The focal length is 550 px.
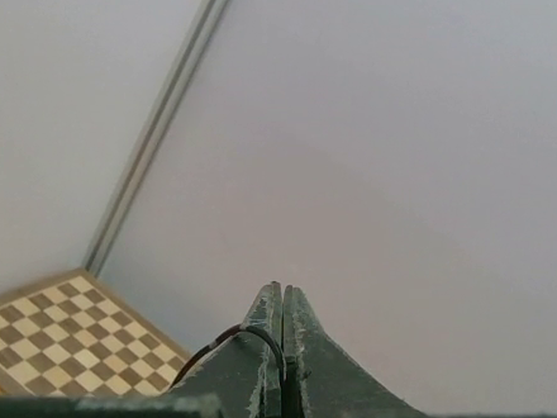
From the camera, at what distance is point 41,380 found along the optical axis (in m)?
0.714

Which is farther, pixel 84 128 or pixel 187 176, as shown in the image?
pixel 187 176

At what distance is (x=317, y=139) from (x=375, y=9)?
8.00 inches

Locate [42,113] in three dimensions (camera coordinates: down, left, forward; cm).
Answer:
(-11.7, 29.0, 68.0)

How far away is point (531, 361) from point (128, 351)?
2.010 ft

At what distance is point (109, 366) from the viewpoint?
0.798 meters

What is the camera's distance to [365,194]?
839 millimetres

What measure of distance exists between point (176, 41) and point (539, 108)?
53.3 cm

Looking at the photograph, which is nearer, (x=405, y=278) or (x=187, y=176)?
(x=405, y=278)

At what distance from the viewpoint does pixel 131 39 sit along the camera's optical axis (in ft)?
2.451

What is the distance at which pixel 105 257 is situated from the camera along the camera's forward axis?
101.1 cm

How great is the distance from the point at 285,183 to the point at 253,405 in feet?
2.647

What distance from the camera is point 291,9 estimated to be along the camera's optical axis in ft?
2.701

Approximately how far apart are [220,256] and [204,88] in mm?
281

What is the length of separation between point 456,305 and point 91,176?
0.598 metres

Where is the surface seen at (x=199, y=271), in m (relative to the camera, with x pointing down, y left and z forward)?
(0.110, 0.139, 0.960)

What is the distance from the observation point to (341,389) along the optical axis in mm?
79

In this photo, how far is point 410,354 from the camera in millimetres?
862

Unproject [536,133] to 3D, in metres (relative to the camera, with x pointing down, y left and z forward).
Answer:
(-0.103, -0.352, 0.745)

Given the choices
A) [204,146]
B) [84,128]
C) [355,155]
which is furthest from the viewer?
[204,146]

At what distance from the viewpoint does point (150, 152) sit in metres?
0.930

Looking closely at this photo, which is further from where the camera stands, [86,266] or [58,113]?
[86,266]

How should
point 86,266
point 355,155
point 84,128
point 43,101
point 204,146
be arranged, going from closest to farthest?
point 43,101 → point 84,128 → point 355,155 → point 204,146 → point 86,266
